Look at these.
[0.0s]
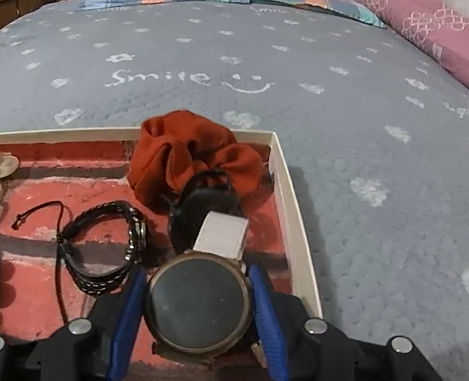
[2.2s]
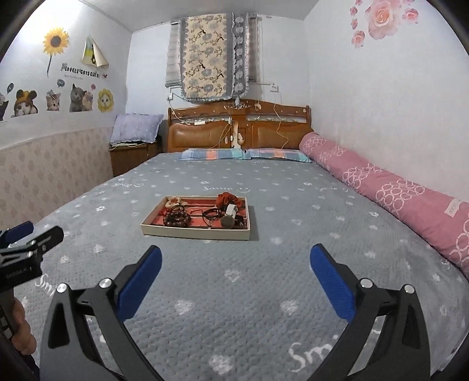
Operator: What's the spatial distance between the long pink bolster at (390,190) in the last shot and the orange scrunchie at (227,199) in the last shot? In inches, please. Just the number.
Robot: 29.8
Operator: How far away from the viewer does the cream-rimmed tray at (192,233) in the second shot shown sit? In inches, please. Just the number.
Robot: 19.4
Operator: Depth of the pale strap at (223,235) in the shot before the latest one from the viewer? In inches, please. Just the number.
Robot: 5.0
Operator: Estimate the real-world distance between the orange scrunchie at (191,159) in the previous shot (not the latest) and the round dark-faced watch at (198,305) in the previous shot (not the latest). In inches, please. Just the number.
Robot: 4.2
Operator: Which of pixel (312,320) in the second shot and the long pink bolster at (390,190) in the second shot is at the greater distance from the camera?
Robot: long pink bolster at (390,190) in the second shot
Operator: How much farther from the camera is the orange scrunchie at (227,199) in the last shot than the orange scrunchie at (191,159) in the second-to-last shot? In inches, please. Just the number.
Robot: 18.8
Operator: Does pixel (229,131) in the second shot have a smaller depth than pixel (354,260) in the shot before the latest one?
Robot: No
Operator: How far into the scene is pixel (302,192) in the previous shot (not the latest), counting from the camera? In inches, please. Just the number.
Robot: 9.8
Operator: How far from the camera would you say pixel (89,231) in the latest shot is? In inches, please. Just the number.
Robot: 18.0
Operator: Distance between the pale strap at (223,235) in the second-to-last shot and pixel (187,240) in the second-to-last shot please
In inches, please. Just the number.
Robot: 1.9
